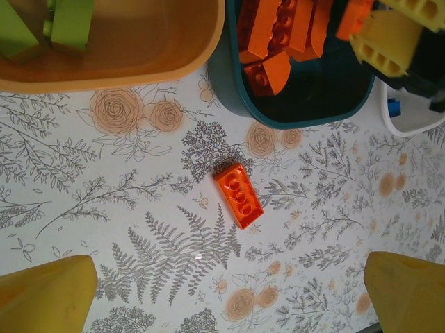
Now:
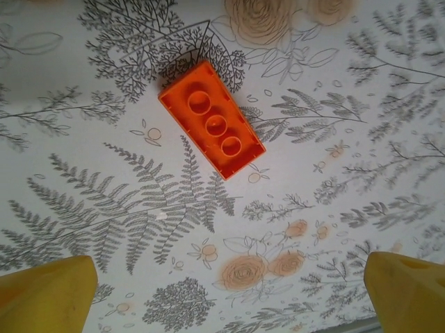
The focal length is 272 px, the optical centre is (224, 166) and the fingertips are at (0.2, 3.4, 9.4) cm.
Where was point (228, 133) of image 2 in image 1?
[246, 201]
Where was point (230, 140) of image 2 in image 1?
[246, 205]
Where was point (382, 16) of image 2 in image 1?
[312, 145]
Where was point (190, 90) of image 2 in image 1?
[231, 177]
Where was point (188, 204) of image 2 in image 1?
[215, 248]
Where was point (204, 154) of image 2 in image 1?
[233, 213]
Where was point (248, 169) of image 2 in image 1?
[251, 225]
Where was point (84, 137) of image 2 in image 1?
[168, 201]
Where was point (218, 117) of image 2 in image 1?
[242, 192]
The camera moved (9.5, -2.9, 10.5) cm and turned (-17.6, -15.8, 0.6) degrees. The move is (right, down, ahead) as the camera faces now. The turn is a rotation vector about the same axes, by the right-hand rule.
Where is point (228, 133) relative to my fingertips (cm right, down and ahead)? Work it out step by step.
Match in image 1: (246, 201)
Lens distortion: small
With the camera's turn undone = (246, 201) rotated by (17.6, 15.8, -0.6) degrees = (326, 115)
Disparity in x = 326 - 228 = 98 px
Pixels from centre = 326 - 224 = 102 px
Depth = (focal length · move right - pixels from centre · move ahead) / disparity = (272 · 9.5 - 102 · 10.5) / 98 = (2584 - 1071) / 98 = 1513 / 98 = 15.4 cm
Right of the camera = (x - centre x) · depth / focal length = (228 - 224) · 15.4 / 272 = 0.2 cm
Down from the camera = (y - centre y) · depth / focal length = (133 - 166) · 15.4 / 272 = -1.9 cm
From the fingertips = (right, down, depth) - fingertips = (0.2, -1.9, 15.4) - (0.2, 3.4, 9.4) = (0.0, -5.3, 6.0) cm
Would closing now pinch that exact spot? no
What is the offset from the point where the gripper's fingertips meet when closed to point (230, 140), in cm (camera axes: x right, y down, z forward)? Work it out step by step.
Match in image 1: (246, 205)
Lens distortion: small
With the camera's turn undone = (246, 205) rotated by (17.6, 15.8, -0.6) degrees = (326, 119)
Disparity in x = 326 - 230 = 96 px
Pixels from centre = 326 - 224 = 102 px
Depth = (focal length · move right - pixels from centre · move ahead) / disparity = (272 · 9.5 - 102 · 10.5) / 96 = (2584 - 1071) / 96 = 1513 / 96 = 15.8 cm
Right of the camera = (x - centre x) · depth / focal length = (230 - 224) · 15.8 / 272 = 0.3 cm
Down from the camera = (y - centre y) · depth / focal length = (140 - 166) · 15.8 / 272 = -1.5 cm
From the fingertips = (right, down, depth) - fingertips = (0.3, -1.5, 15.8) - (0.2, 3.4, 9.4) = (0.1, -4.9, 6.4) cm
Would closing now pinch that exact spot? no
